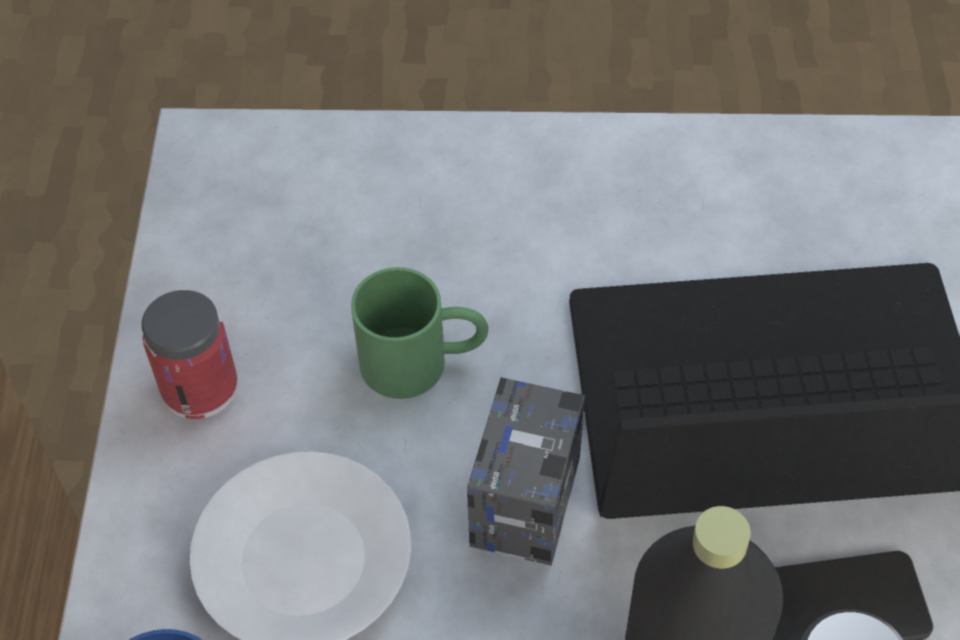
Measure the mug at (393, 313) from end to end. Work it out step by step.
Actual span ≈ 9.8 cm
Opposite edges: (364, 280), (442, 370)
Span in pixels = √((442 - 364)² + (370 - 280)²) = 119 px
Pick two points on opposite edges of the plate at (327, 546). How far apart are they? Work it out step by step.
Actual span ≈ 16.5 cm
Opposite edges: (191, 546), (410, 546)
Span in pixels = 410 - 191 = 219 px
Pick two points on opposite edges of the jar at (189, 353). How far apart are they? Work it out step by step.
Actual span ≈ 6.2 cm
Opposite edges: (151, 367), (227, 341)
Span in pixels = √((227 - 151)² + (367 - 341)²) = 80 px
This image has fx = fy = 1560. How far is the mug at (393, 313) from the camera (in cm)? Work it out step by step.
Distance = focal length · actual span / span in pixels = 1560 · 9.8 / 119 = 128.5 cm
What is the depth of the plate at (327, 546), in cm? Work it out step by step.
Distance = focal length · actual span / span in pixels = 1560 · 16.5 / 219 = 117.5 cm
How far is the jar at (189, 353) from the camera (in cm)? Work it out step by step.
Distance = focal length · actual span / span in pixels = 1560 · 6.2 / 80 = 120.9 cm
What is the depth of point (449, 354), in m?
1.29
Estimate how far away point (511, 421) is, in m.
1.15
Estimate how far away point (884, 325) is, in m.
1.29
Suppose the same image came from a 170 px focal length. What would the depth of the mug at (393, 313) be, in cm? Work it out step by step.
Distance = focal length · actual span / span in pixels = 170 · 9.8 / 119 = 14.0 cm
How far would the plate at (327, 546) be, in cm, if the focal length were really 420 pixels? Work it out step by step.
Distance = focal length · actual span / span in pixels = 420 · 16.5 / 219 = 31.6 cm
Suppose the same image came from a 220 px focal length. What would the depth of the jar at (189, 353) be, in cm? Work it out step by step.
Distance = focal length · actual span / span in pixels = 220 · 6.2 / 80 = 17.1 cm
